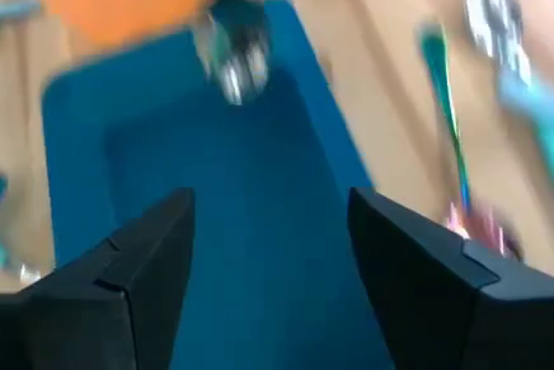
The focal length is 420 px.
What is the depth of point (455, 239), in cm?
7.6
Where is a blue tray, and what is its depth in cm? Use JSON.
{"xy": [217, 229], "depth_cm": 29.2}
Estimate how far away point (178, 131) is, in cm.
33.0
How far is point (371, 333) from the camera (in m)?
0.248
